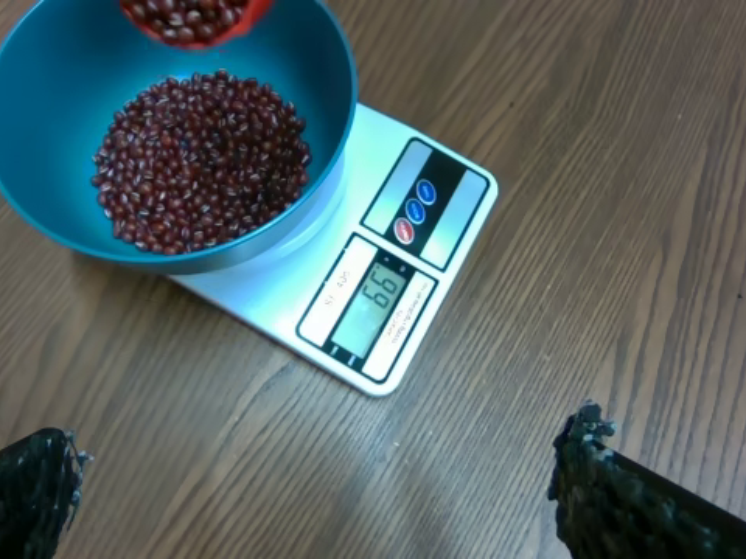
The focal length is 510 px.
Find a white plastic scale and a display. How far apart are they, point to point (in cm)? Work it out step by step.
White plastic scale: pixel (341, 292), depth ≈ 27.7 cm
Display: pixel (383, 286), depth ≈ 28.0 cm
Gap across the image ≈ 2.4 cm
Depth gap = 28.0 - 27.7 = 0.3 cm
Total distance = √(gap across the image² + depth gap²) = √(2.4² + 0.3²) = 2.4 cm
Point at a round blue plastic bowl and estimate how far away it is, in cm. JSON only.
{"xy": [78, 61], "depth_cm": 26.5}
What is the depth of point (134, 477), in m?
0.268
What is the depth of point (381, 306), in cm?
27.7
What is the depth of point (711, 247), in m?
0.303
